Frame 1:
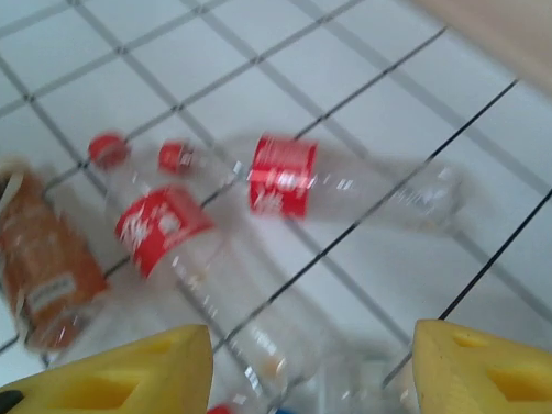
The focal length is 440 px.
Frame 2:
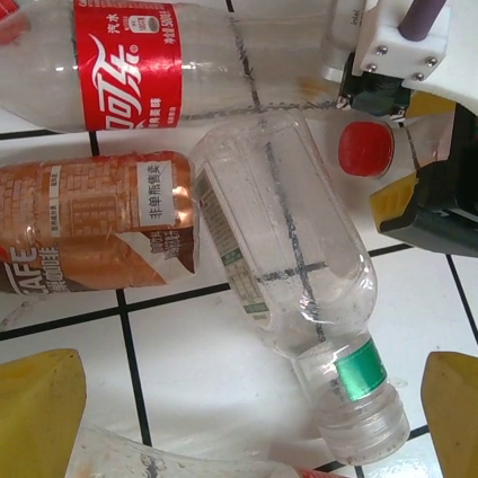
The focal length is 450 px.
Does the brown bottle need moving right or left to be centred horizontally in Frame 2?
right
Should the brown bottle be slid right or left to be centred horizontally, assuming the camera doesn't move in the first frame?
right
